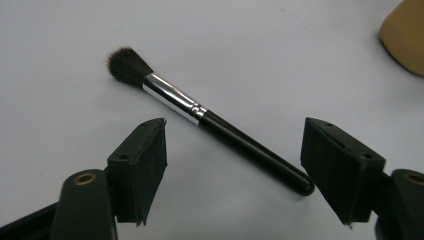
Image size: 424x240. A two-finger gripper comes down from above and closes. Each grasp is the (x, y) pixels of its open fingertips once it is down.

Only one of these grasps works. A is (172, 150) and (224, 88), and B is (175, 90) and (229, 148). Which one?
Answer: A

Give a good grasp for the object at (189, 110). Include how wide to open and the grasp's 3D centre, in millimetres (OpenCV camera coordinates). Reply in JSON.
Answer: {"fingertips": [[187, 141], [219, 100]], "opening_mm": 36, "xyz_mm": [-5, 0, 141]}

